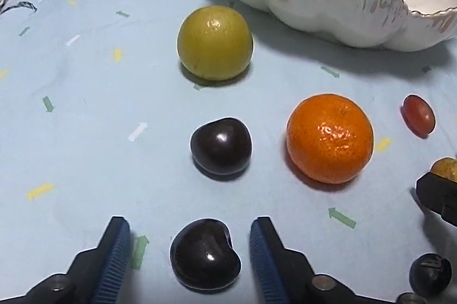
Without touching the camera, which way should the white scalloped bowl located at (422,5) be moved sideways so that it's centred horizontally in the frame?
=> left
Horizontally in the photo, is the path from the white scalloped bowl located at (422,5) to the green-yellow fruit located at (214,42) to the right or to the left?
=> left
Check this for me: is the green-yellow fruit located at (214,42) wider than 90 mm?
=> no
